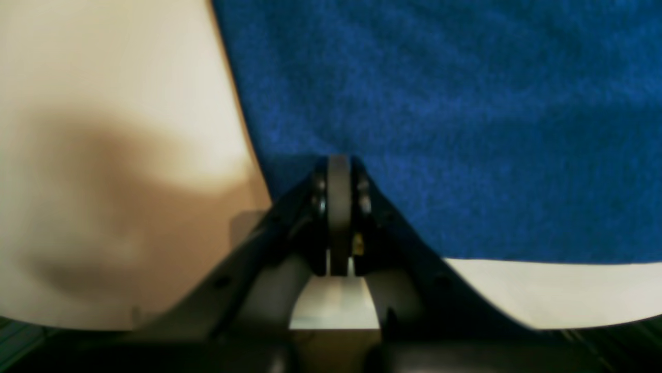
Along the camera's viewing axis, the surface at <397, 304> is 3 in out.
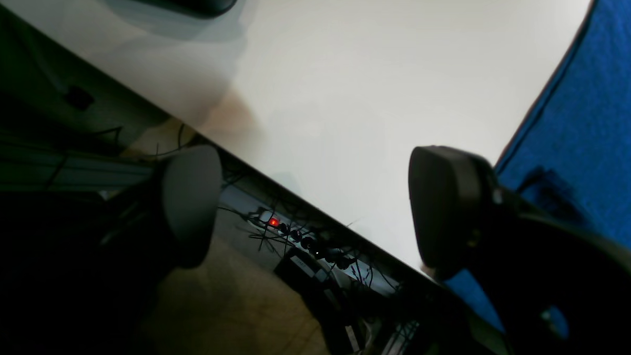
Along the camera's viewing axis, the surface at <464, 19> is 9 in out.
